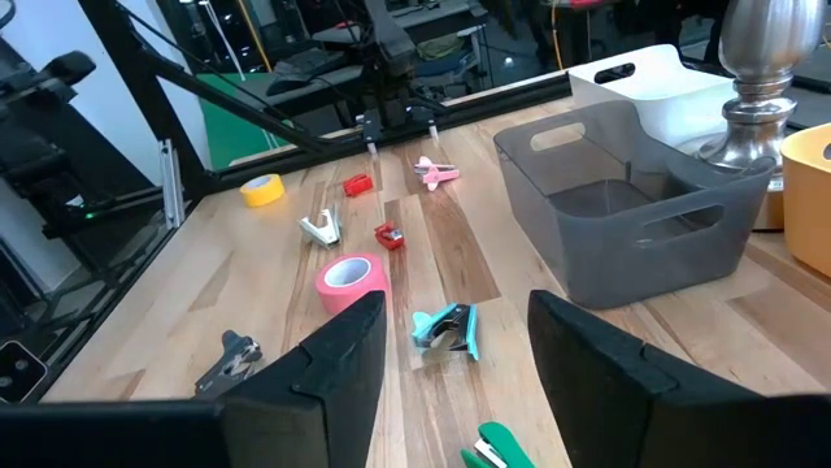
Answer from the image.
Which side of centre would the orange bin at (806, 151) appear on in a copy of this photo wrongly mirrored left-to-right once, left or right? Answer: left
Would a gripper nudging the orange bin at (806, 151) straight to the image's vertical midline push it right or left? Answer: left
Camera's-eye view: which sideways move, right or left, would risk hitting the pink tape roll? Answer: left
